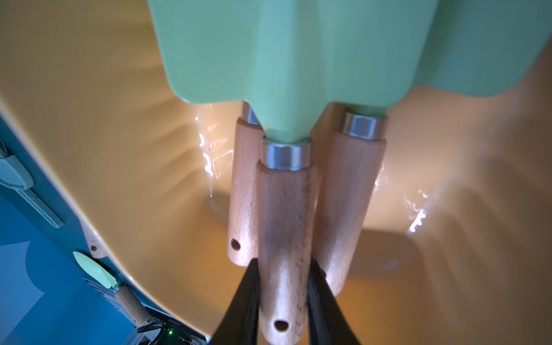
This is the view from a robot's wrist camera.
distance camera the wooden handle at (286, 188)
around 0.062 m
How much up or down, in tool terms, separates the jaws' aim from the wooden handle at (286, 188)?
up by 0.053 m
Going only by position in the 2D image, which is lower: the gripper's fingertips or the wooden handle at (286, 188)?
the gripper's fingertips
